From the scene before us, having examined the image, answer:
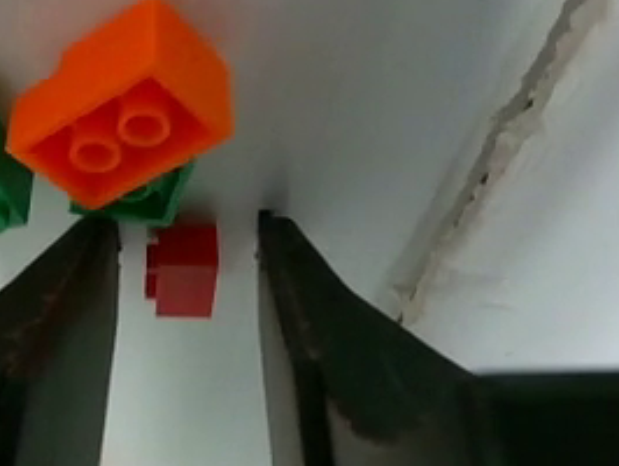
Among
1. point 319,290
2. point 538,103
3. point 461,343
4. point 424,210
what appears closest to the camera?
point 319,290

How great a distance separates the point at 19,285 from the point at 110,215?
32 millimetres

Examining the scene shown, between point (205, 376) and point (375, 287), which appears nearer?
point (375, 287)

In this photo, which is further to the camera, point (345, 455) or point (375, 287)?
point (375, 287)

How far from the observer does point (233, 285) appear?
164 mm

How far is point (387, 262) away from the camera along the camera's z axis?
16.2cm

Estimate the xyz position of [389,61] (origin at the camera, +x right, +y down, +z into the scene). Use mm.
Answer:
(11, -23, 124)

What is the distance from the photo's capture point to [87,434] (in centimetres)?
13.8

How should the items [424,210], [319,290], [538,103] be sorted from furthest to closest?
1. [424,210]
2. [538,103]
3. [319,290]

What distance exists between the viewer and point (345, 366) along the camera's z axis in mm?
86

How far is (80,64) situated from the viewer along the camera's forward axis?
0.112 m

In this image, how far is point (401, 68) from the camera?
0.126 meters

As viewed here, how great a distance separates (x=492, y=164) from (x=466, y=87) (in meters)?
0.017

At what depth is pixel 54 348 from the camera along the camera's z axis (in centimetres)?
10.5

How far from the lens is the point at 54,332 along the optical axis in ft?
0.342

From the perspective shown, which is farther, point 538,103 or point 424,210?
point 424,210

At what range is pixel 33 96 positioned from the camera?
116 mm

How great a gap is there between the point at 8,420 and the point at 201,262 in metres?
0.064

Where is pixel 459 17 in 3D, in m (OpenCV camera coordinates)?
(0.020, -0.028, 0.119)

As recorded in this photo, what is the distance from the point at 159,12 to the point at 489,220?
0.066 meters

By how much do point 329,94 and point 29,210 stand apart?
4.7 centimetres

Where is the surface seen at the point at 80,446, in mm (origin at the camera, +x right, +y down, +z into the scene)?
(-32, 30, 129)
